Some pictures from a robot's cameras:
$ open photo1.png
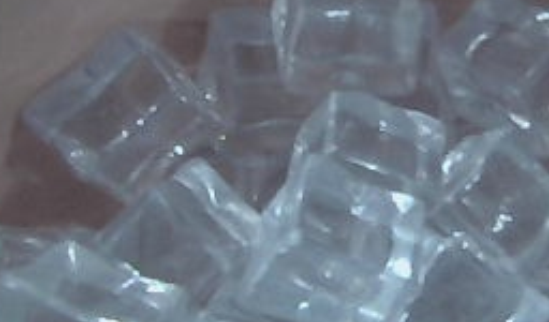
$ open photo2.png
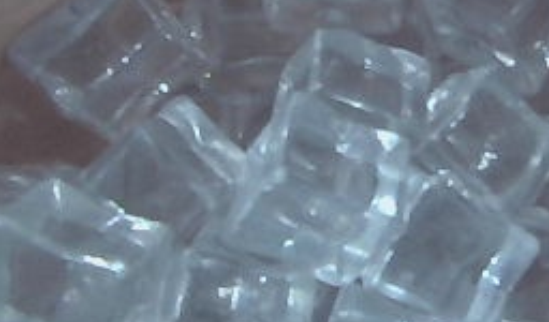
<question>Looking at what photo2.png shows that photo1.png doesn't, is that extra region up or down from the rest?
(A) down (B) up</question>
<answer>A</answer>
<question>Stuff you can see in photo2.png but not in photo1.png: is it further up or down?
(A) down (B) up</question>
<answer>A</answer>
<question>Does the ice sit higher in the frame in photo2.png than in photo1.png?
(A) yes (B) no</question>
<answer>A</answer>
